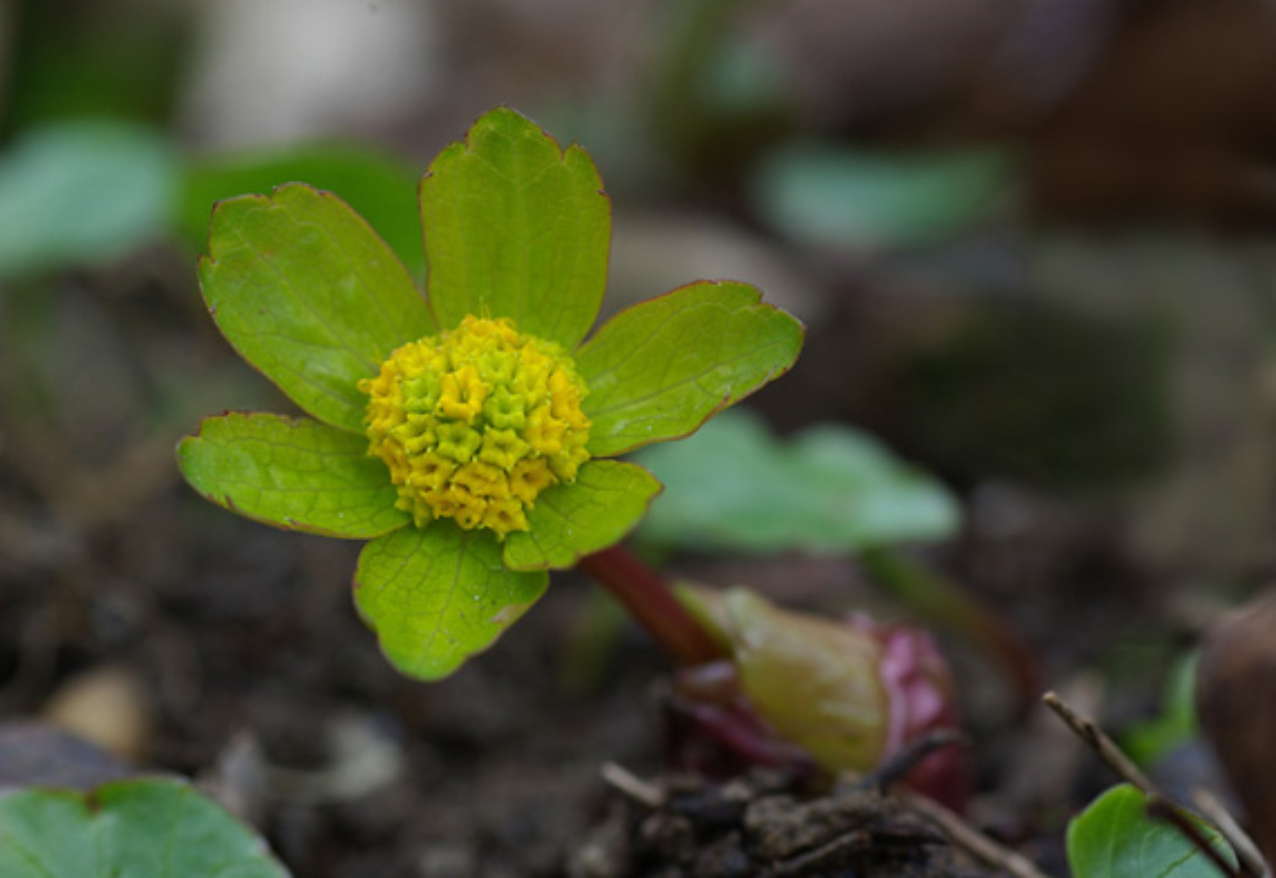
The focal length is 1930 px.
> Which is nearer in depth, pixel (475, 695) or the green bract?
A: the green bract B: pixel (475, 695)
A
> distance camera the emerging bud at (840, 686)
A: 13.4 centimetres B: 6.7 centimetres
B
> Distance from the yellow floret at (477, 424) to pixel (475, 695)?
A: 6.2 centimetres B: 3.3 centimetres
B
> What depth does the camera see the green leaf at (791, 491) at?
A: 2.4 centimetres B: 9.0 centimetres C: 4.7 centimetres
B
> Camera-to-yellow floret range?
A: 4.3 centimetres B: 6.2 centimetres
B
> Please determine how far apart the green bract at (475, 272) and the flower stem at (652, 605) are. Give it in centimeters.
1.3 centimetres.
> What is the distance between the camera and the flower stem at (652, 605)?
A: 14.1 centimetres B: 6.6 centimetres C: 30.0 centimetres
B
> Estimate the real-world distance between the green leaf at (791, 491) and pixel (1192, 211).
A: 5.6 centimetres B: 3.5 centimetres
B
